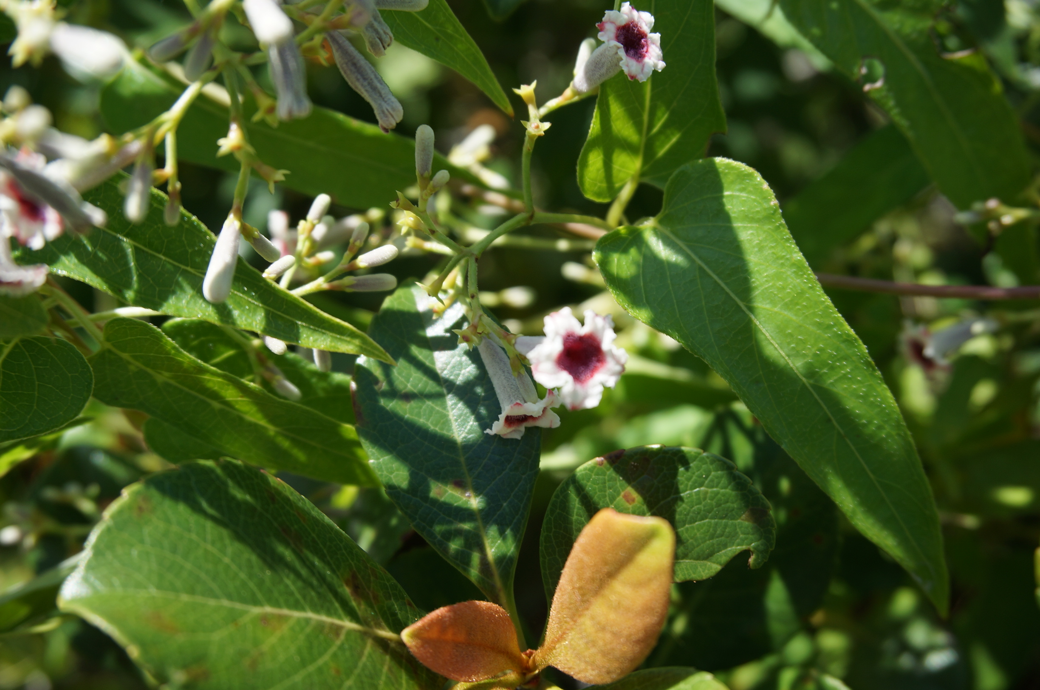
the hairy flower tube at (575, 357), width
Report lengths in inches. About 0.4 inches across.
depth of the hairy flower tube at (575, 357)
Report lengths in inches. Roughly 4.2 inches.
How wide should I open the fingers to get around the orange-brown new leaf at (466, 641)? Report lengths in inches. 0.3 inches
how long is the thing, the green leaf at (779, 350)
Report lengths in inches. It measures roughly 2.0 inches.
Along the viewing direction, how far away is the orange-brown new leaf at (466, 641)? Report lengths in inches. It's roughly 4.0 inches from the lens.
